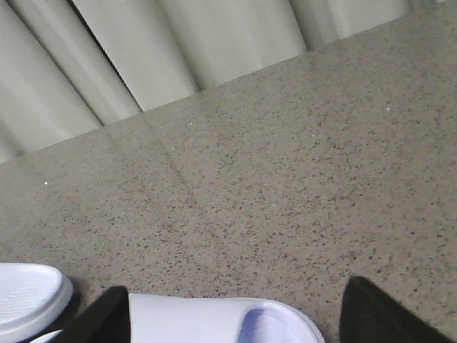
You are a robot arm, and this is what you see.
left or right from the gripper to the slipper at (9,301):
left
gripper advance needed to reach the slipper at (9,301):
21.1 centimeters
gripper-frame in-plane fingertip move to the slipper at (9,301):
19.2 centimeters left; 13.9 centimeters down
